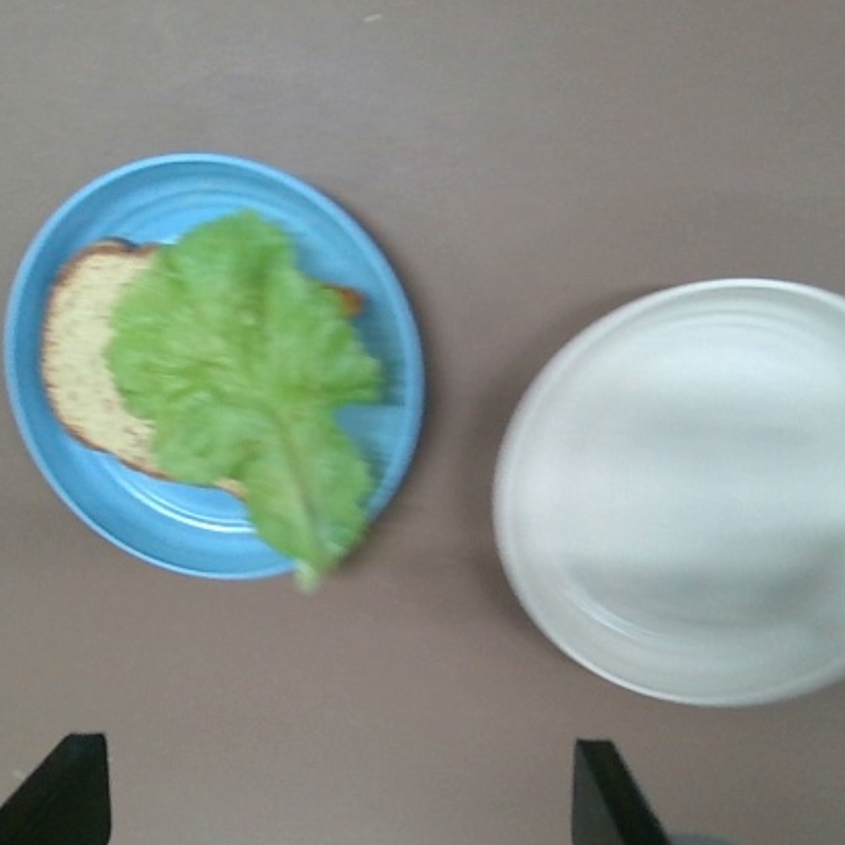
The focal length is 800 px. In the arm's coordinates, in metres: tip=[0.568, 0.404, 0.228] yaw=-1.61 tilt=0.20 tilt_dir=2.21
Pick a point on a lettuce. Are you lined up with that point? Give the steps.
Lettuce: at (234, 351)
Spot straight below the gripper: (449, 475)
Offset right in the picture ≈ -0.094 m
Offset up in the picture ≈ 0.064 m
Picture right, in the arm's axes = (cos(yaw), sin(yaw)) = (cos(-1.61), sin(-1.61)) = (-0.039, -0.999)
Picture up, in the arm's axes = (-sin(yaw), cos(yaw)) = (0.999, -0.039)
Move = offset right × picture right + offset up × picture up = -0.094 × (-0.039, -0.999) + 0.064 × (0.999, -0.039) = (0.068, 0.091) m
New position = tip + move = (0.568, 0.404) + (0.068, 0.091) = (0.636, 0.495) m
Length of the move = √(0.068² + 0.091²) = 0.114 m
Lined up (within 0.02 m)? 0.114 ≥ 0.02, so no
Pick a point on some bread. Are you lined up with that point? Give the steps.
Bread: at (101, 269)
Spot straight below the gripper: (449, 475)
Offset right in the picture ≈ -0.156 m
Offset up in the picture ≈ 0.101 m
Picture right, in the arm's axes = (cos(yaw), sin(yaw)) = (cos(-1.61), sin(-1.61)) = (-0.039, -0.999)
Picture up, in the arm's axes = (-sin(yaw), cos(yaw)) = (0.999, -0.039)
Move = offset right × picture right + offset up × picture up = -0.156 × (-0.039, -0.999) + 0.101 × (0.999, -0.039) = (0.107, 0.152) m
New position = tip + move = (0.568, 0.404) + (0.107, 0.152) = (0.675, 0.556) m
Length of the move = √(0.107² + 0.152²) = 0.186 m
Lined up (within 0.02 m)? 0.186 ≥ 0.02, so no
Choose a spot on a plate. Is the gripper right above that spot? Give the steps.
Plate: at (731, 495)
Spot straight below the gripper: (449, 475)
Offset right in the picture ≈ 0.131 m
Offset up in the picture ≈ -0.005 m
Picture right, in the arm's axes = (cos(yaw), sin(yaw)) = (cos(-1.61), sin(-1.61)) = (-0.039, -0.999)
Picture up, in the arm's axes = (-sin(yaw), cos(yaw)) = (0.999, -0.039)
Move = offset right × picture right + offset up × picture up = 0.131 × (-0.039, -0.999) + (-0.005) × (0.999, -0.039) = (-0.010, -0.131) m
New position = tip + move = (0.568, 0.404) + (-0.010, -0.131) = (0.558, 0.273) m
Length of the move = √((-0.010)² + (-0.131)²) = 0.131 m
Lined up (within 0.02 m)? 0.131 ≥ 0.02, so no
